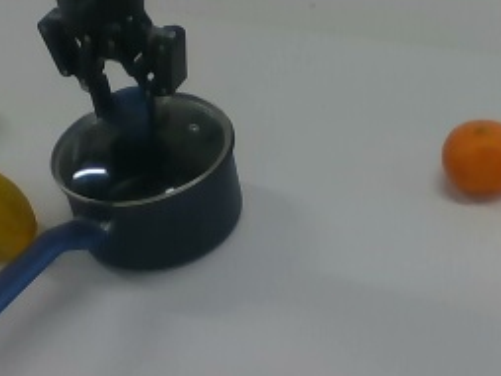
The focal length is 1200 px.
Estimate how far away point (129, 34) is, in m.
1.017
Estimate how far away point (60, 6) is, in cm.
100.3
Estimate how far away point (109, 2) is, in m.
0.987
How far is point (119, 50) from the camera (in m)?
1.022
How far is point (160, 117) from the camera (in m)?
1.069
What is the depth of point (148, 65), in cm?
104.6
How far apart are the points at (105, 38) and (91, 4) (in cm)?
5.6
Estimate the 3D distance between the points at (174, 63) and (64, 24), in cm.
11.2
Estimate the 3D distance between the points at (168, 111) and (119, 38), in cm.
8.9
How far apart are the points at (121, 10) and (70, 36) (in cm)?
10.3
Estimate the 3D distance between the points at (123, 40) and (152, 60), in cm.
3.8
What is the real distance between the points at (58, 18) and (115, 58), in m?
0.065
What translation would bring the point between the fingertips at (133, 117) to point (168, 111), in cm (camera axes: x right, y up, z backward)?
3.4, 0.6, 2.3
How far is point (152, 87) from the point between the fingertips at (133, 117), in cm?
6.3
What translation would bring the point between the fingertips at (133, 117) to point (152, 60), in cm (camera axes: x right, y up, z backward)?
2.3, 5.1, 4.7
